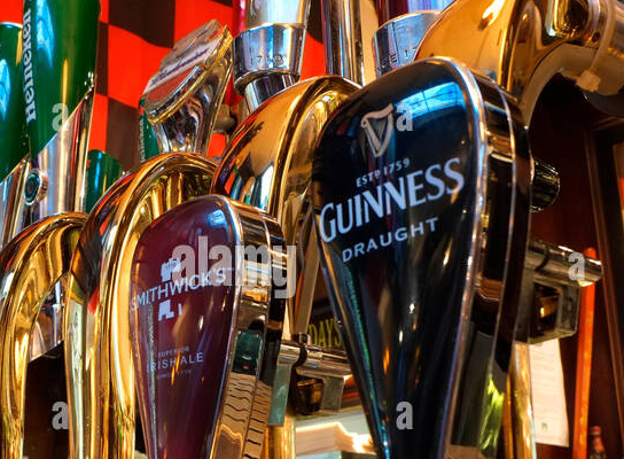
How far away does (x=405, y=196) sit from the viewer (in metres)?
0.26

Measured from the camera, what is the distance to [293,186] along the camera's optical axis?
1.15 ft

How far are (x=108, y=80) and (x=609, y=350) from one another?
1.70 metres

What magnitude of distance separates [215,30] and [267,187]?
213mm

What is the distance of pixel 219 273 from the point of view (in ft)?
0.97

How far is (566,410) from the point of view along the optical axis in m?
3.01

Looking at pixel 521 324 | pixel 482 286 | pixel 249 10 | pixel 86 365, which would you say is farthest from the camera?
pixel 249 10

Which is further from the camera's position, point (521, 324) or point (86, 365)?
point (86, 365)

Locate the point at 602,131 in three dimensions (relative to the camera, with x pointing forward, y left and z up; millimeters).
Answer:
(3192, -859, 285)

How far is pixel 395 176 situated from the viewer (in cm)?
26

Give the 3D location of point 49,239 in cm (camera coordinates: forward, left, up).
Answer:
(46, 12, 0)

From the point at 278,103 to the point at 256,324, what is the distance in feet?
0.33

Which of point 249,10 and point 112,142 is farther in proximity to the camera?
point 112,142

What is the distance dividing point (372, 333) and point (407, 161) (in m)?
0.04

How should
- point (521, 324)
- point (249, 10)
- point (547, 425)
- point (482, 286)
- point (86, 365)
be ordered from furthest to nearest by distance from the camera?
point (547, 425), point (249, 10), point (86, 365), point (521, 324), point (482, 286)

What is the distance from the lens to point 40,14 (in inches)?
23.8

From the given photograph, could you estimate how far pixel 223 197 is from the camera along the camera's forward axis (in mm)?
306

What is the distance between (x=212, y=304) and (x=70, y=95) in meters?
0.32

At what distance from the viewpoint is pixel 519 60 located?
301 millimetres

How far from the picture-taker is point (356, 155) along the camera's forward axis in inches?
10.8

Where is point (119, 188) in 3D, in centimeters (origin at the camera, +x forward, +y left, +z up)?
(40, 7, 2)

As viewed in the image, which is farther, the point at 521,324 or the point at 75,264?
the point at 75,264

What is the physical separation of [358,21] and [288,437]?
0.74 feet
